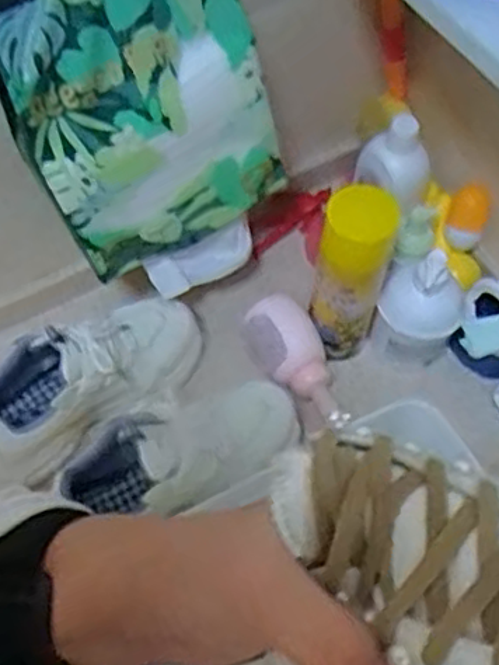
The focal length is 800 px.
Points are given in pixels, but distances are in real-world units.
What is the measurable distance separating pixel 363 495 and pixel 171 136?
45.0cm

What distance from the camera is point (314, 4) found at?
0.724 metres

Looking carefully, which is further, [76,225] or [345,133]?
[345,133]

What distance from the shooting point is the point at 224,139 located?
66.7 centimetres

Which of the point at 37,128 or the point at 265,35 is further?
the point at 265,35

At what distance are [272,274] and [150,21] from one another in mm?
387

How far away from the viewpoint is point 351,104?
2.786 ft

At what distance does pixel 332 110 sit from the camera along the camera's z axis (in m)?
0.850

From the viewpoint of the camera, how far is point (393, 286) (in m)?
0.786

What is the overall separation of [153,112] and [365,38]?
277mm

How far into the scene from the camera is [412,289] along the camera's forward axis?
2.554 ft

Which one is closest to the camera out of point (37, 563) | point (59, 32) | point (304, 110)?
point (37, 563)

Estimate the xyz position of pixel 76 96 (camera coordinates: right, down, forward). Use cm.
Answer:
(-13.2, -18.0, 59.0)

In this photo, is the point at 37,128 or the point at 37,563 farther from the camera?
the point at 37,128

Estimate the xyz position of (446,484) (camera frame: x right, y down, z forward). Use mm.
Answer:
(59, 45, 248)

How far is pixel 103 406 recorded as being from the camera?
0.785m

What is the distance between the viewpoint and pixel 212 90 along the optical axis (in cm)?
62.8

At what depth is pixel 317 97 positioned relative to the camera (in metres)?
0.831

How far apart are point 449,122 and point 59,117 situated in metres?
0.413

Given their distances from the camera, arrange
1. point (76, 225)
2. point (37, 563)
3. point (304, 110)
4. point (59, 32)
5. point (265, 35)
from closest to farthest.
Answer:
point (37, 563)
point (59, 32)
point (76, 225)
point (265, 35)
point (304, 110)

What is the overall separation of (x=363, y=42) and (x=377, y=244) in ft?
0.761

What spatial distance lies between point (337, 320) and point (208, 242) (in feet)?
0.487

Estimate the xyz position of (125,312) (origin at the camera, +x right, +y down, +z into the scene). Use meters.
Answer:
(-0.125, -0.021, 0.800)
